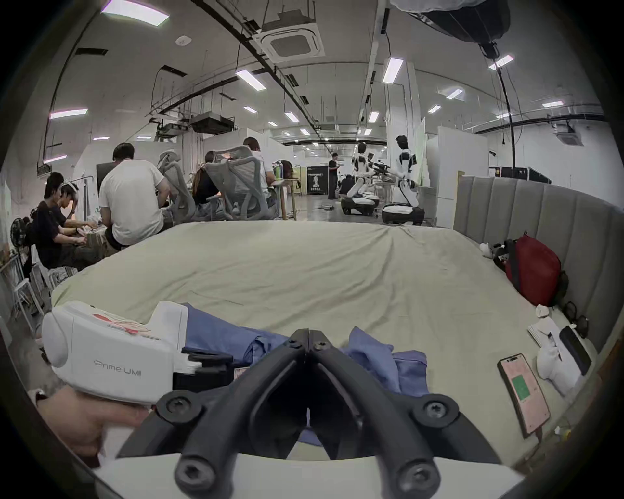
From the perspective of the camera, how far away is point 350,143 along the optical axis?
6.859 meters

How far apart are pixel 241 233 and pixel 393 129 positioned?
604.6 centimetres

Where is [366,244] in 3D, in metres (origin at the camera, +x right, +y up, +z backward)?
(0.213, 0.021, -0.710)

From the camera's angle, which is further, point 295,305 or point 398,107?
point 398,107

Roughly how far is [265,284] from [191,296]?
192 mm

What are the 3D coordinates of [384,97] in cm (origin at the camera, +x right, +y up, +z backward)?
(244.7, 509.7, -451.4)

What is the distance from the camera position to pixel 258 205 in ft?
5.144

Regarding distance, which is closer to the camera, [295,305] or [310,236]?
[295,305]

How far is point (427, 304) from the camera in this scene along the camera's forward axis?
351mm

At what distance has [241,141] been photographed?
606.3 centimetres

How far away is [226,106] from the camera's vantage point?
5419 mm

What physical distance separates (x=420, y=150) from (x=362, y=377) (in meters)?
4.115

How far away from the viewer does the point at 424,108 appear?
4655mm

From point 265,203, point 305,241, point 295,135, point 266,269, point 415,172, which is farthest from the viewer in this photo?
point 295,135

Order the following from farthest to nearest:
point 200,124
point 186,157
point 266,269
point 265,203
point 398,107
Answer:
point 186,157 > point 200,124 > point 398,107 > point 265,203 > point 266,269

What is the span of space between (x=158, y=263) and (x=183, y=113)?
808.0 centimetres

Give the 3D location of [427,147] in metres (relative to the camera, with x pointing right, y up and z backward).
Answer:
(2.319, 2.058, -2.875)

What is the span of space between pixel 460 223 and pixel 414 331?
37.53 inches

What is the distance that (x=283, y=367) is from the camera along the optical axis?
0.072m

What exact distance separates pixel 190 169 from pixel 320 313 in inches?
323.47

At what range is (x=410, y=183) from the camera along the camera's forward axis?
2.644 m

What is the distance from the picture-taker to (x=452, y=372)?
0.187 metres

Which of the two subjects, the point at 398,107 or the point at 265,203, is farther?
the point at 398,107
